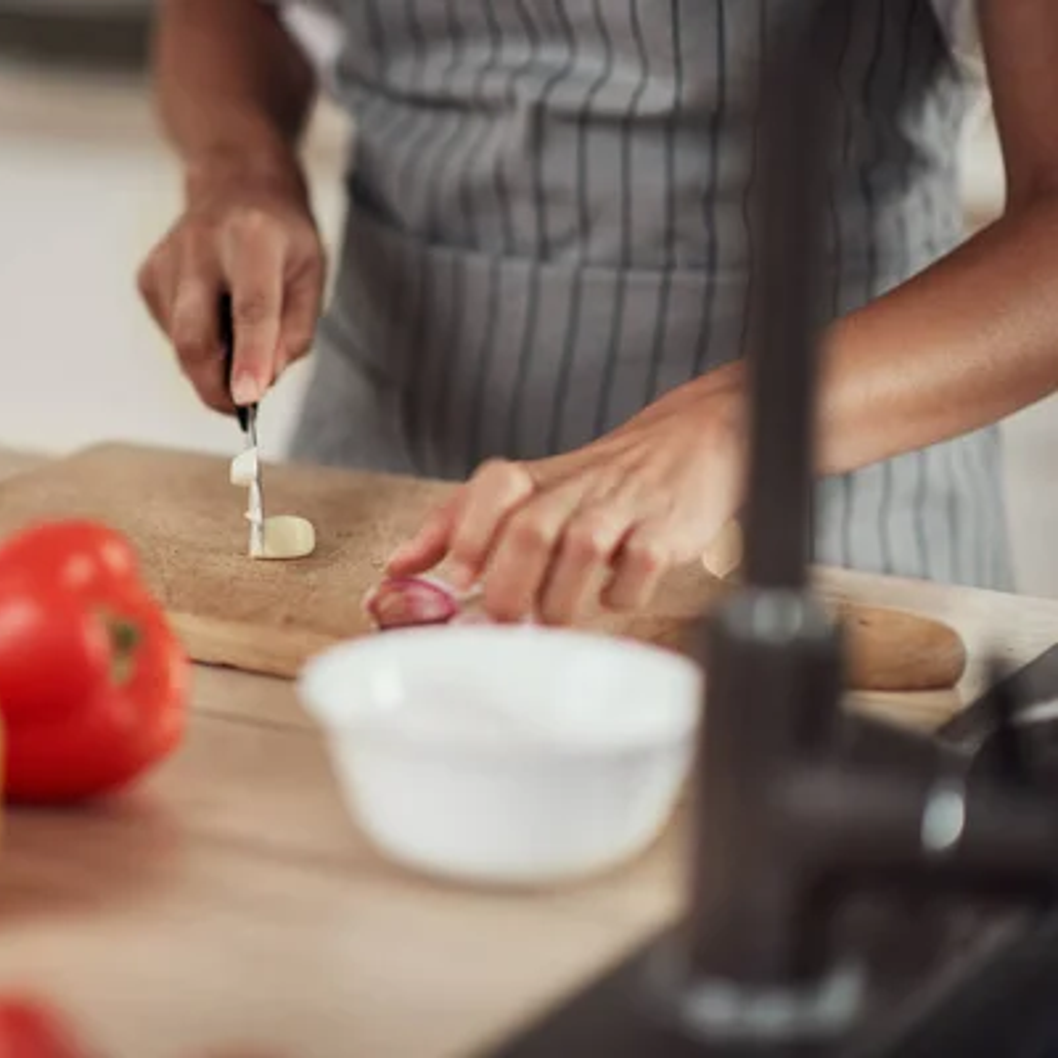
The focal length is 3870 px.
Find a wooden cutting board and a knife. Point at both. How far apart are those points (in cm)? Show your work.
Wooden cutting board: pixel (276, 596), depth: about 143.2 cm
Knife: pixel (247, 432), depth: about 157.4 cm
Difference in the image plane: about 6.5 cm
Depth difference = 157.4 - 143.2 = 14.2 cm
Total distance = sqrt(difference in the image plane^2 + depth difference^2) = sqrt(6.5^2 + 14.2^2) = 15.6 cm
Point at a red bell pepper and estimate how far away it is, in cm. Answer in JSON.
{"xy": [64, 657], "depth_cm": 120.4}
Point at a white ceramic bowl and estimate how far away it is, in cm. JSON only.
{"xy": [506, 747], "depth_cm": 113.0}
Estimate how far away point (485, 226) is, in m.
1.760
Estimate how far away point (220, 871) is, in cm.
118.7
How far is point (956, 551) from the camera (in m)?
1.765
